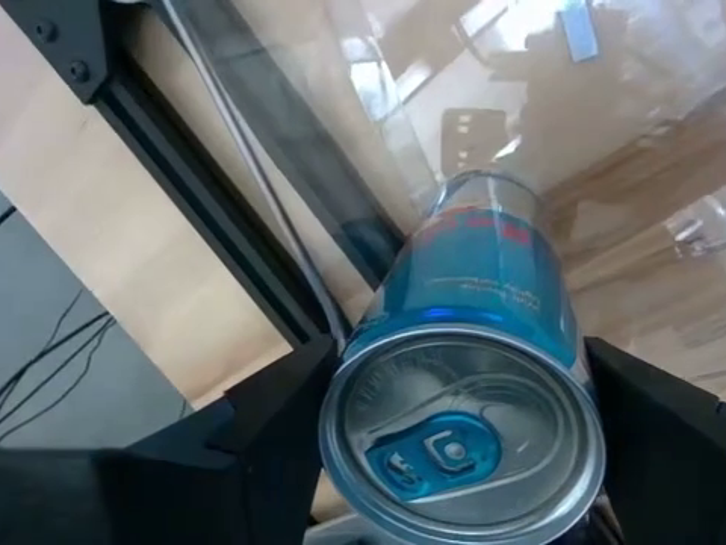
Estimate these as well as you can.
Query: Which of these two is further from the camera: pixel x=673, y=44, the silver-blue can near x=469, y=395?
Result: pixel x=673, y=44
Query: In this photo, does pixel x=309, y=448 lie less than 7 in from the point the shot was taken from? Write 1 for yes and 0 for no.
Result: 1
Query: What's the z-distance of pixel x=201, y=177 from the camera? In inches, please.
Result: around 9.3 in
